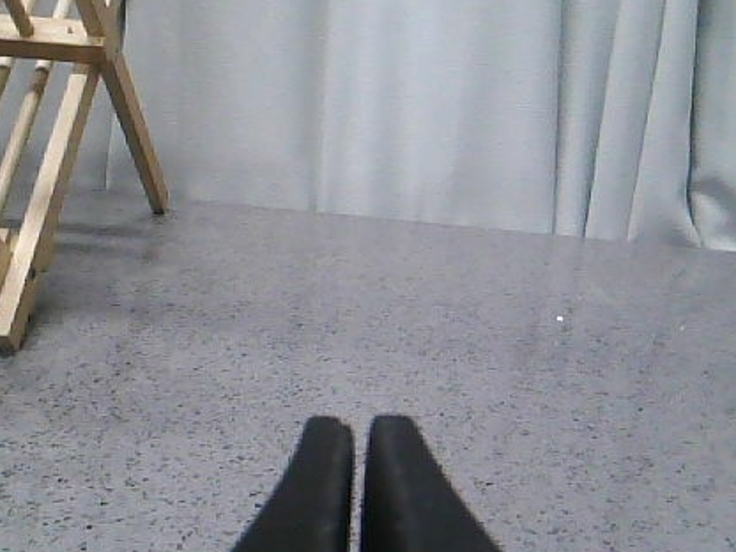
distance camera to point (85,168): 0.725 meters
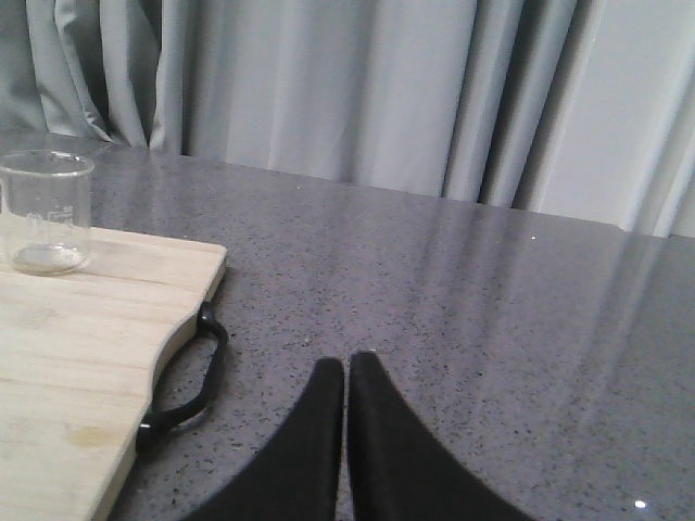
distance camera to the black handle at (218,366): 0.265 meters
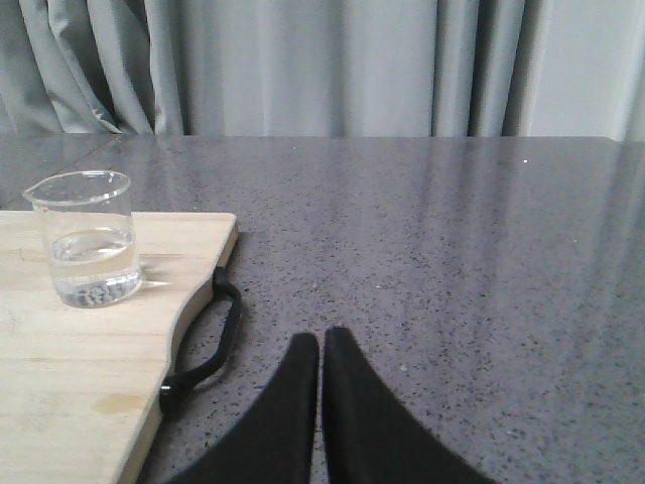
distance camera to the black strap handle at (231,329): 0.260 meters
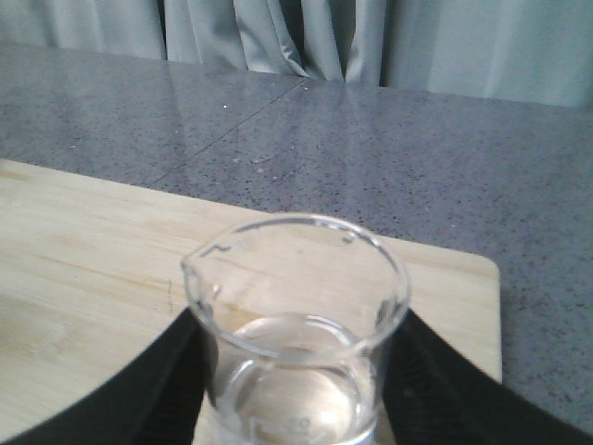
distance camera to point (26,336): 0.163 meters
